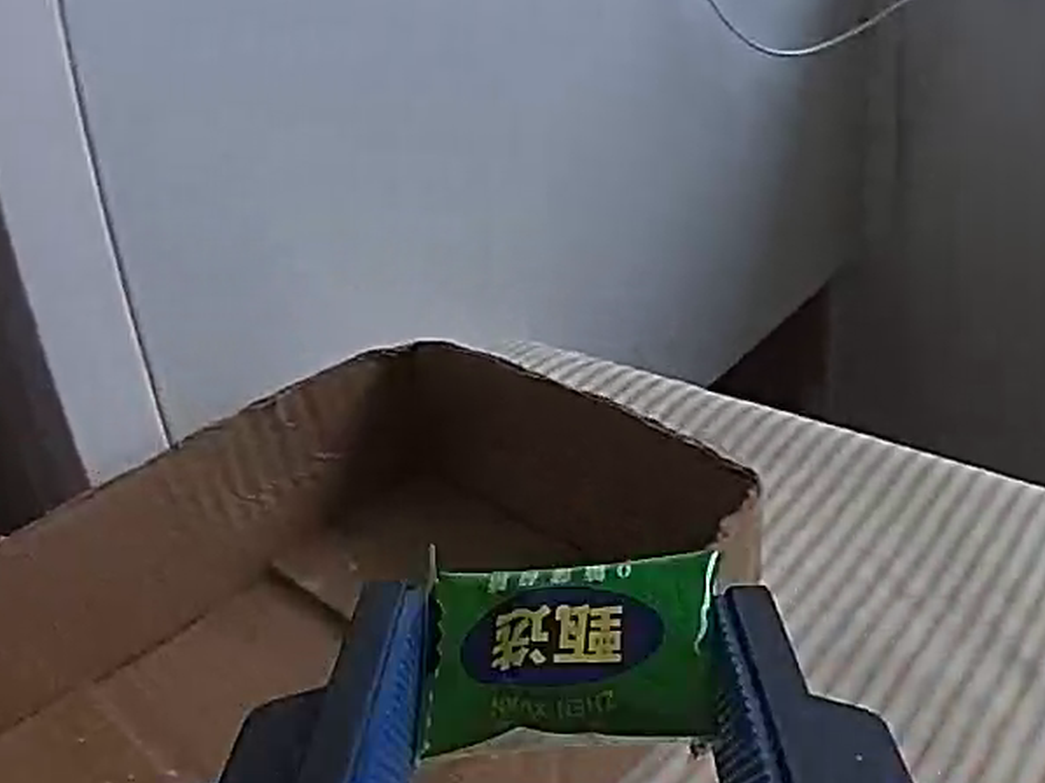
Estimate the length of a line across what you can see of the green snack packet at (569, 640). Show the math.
Actual size ≈ 1.9 cm
Edge pixels: (564, 566), (576, 734)
Apparent size = sqrt((576 - 564)^2 + (734 - 566)^2) = 168 px
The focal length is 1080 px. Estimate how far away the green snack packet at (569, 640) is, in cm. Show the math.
Distance = focal length * actual size / apparent size = 1080 * 1.9 / 168 = 12.2 cm
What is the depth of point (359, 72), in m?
0.420
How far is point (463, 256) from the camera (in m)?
0.499
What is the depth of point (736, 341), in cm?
74.4
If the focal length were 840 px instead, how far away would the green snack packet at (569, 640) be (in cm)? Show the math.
Distance = focal length * actual size / apparent size = 840 * 1.9 / 168 = 9.5 cm
